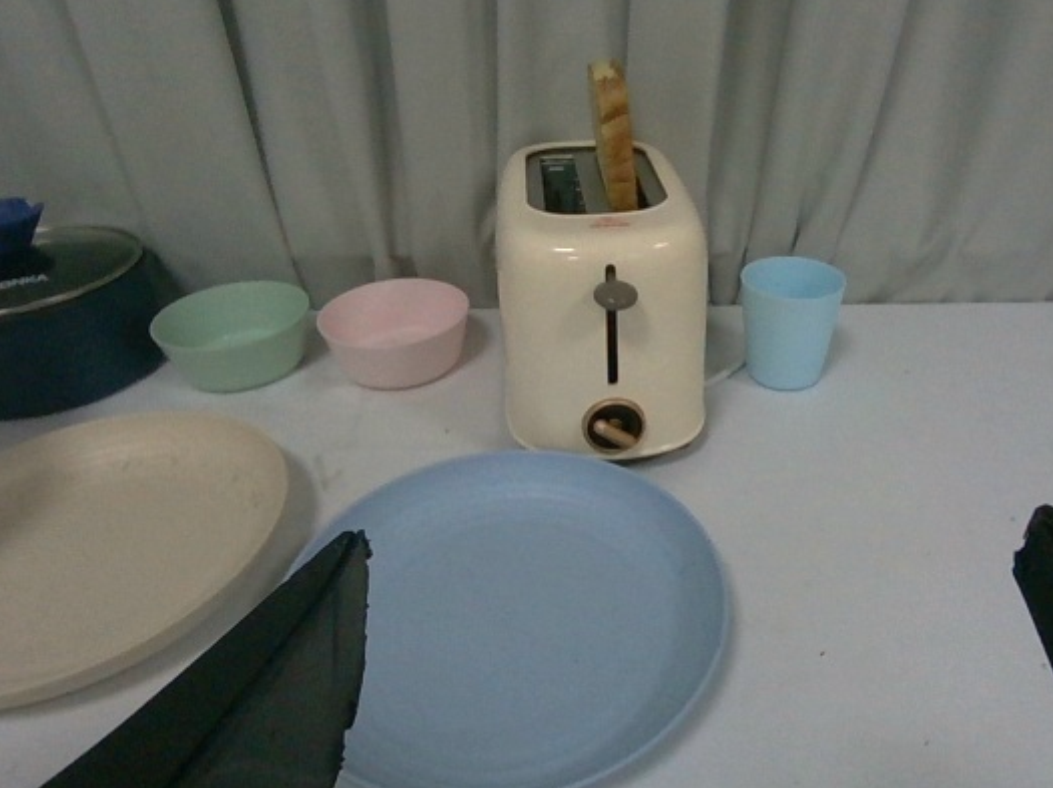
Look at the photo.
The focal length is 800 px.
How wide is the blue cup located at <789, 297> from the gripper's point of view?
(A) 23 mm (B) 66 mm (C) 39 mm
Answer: (B) 66 mm
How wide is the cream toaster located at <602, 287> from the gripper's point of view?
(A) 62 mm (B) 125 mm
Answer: (B) 125 mm
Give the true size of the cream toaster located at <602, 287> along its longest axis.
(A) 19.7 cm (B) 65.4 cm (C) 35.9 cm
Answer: (A) 19.7 cm
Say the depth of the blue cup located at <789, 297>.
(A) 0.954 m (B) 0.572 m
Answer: (B) 0.572 m
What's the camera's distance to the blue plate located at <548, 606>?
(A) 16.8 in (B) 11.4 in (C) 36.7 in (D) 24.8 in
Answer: (A) 16.8 in
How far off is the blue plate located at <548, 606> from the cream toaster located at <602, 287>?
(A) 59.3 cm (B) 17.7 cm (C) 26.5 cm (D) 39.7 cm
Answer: (B) 17.7 cm
